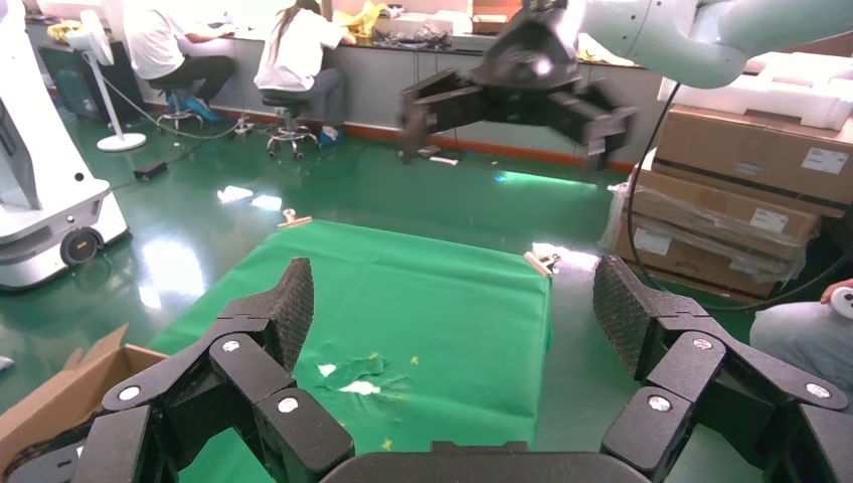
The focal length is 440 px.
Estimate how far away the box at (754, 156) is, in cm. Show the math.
Real size ≈ 28.6 cm
Opposite edges: (752, 197), (758, 114)
Size in the image = √((758 - 752)² + (197 - 114)²) = 83 px
Distance = focal length · real size / size in the image = 440 · 28.6 / 83 = 151.6 cm
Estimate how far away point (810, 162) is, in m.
1.429
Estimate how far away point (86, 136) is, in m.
3.561
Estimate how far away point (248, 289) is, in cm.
78.1
